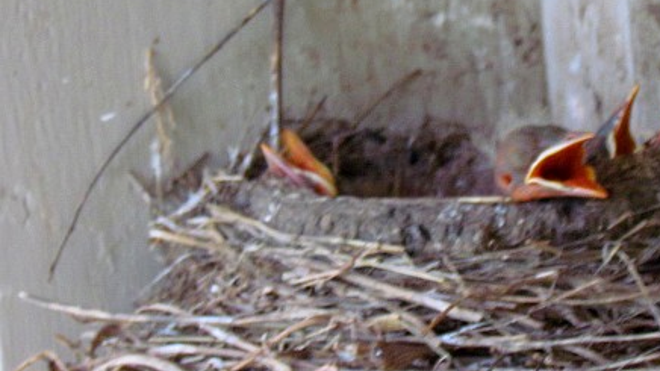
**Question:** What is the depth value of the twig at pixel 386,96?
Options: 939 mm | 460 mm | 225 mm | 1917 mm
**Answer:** 460 mm

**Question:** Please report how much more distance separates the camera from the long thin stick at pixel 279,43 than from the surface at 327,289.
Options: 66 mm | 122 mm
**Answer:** 66 mm

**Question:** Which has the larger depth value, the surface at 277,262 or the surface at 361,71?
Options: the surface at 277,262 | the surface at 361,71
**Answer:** the surface at 361,71

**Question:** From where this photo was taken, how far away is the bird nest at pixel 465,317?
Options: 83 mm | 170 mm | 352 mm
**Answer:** 352 mm

